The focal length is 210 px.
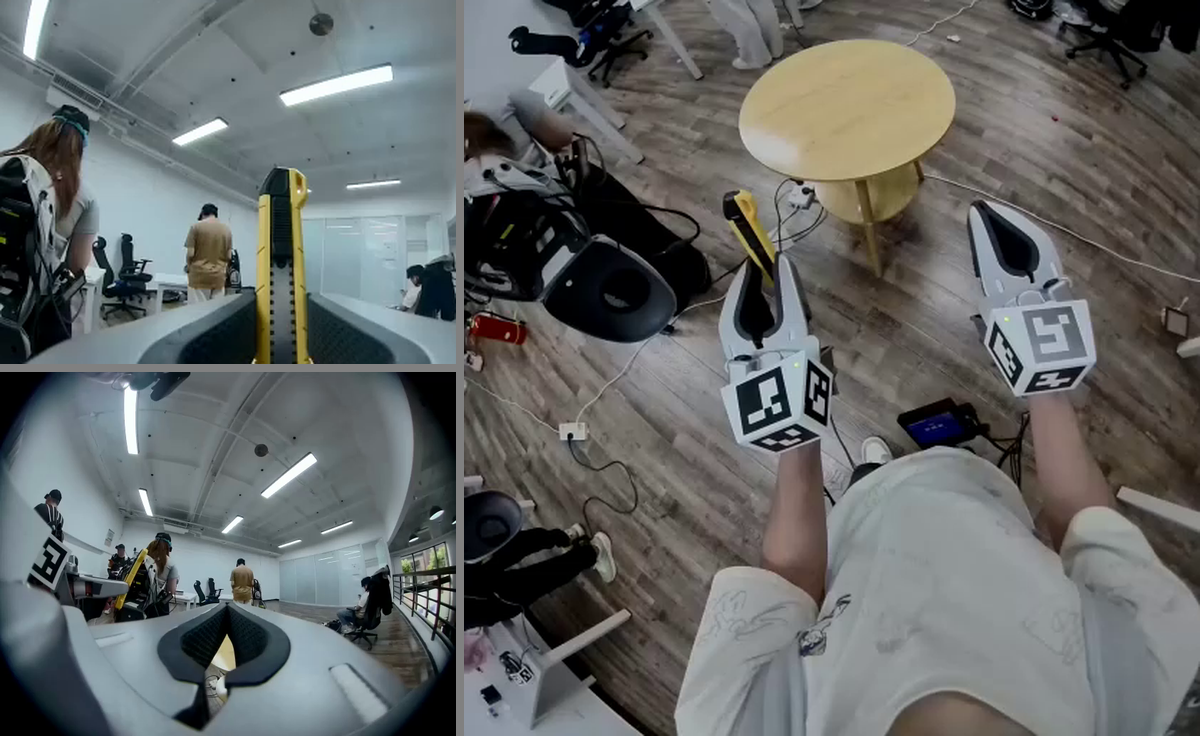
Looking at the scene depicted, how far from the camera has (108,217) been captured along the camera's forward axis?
7.389ft

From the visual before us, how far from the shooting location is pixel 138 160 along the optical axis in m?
2.582

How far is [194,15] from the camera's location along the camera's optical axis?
1.173 meters

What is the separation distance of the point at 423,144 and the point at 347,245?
175.4cm

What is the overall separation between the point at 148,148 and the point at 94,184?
2.363ft

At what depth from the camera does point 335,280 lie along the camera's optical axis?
8.141ft

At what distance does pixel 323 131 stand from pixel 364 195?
4.834 ft

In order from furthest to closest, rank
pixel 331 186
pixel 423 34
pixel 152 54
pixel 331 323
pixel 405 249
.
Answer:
1. pixel 331 186
2. pixel 405 249
3. pixel 152 54
4. pixel 423 34
5. pixel 331 323

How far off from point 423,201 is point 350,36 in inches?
99.83

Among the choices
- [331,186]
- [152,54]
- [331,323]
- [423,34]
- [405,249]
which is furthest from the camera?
[331,186]

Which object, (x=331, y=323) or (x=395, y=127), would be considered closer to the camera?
(x=331, y=323)

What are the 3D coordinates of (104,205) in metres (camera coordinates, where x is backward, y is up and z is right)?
(-2.241, -0.251, -1.404)

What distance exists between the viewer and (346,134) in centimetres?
192.9

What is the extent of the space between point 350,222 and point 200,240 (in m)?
2.492

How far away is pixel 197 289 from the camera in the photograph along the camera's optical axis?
112.9 cm

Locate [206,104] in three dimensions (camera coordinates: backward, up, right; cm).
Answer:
(-201.4, 76.6, -23.3)

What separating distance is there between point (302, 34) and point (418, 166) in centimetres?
236.1

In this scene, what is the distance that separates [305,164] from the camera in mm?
2725

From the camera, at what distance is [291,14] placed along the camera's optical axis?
1040 mm

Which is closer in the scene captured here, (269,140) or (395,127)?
(395,127)

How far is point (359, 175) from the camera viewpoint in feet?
8.637

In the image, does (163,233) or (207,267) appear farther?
(163,233)

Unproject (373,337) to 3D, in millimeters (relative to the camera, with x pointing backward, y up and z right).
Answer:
(-41, -47, 40)
